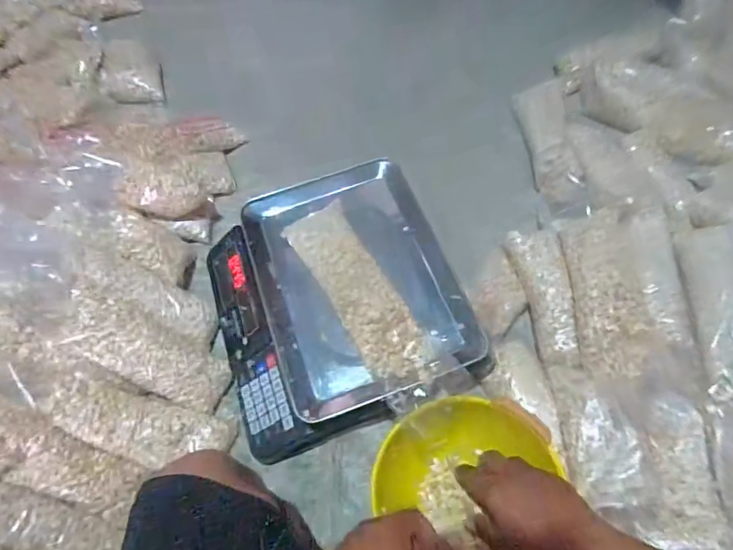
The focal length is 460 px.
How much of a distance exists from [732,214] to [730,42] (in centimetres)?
39.0

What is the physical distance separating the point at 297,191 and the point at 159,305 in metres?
0.26

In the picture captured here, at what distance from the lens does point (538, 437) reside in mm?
528

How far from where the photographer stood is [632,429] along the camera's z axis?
526mm

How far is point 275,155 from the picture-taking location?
0.89 meters

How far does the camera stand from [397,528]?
1.388 feet

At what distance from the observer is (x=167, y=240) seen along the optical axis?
730 mm

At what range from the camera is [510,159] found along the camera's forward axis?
33.78 inches

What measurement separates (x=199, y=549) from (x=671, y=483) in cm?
49.4

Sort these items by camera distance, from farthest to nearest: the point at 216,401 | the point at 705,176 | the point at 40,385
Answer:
the point at 705,176 > the point at 216,401 > the point at 40,385

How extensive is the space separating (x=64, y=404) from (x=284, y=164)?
1.773 ft

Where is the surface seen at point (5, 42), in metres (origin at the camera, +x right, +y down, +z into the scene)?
(-0.790, -0.510, 1.017)

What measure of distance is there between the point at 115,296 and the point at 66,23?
70.8 cm

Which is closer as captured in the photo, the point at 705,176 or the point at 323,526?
the point at 323,526

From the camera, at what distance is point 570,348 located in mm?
610

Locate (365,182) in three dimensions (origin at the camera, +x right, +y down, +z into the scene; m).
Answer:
(-0.001, -0.138, 0.689)

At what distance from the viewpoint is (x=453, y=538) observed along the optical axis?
557 mm

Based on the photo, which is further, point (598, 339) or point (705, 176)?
point (705, 176)

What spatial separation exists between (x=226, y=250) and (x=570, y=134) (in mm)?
626

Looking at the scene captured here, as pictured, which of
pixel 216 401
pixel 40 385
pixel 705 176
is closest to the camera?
pixel 40 385

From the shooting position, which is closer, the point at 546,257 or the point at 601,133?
the point at 546,257

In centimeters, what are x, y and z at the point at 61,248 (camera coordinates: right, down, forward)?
(-42.2, -3.7, 64.4)

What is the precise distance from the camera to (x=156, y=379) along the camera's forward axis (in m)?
0.61
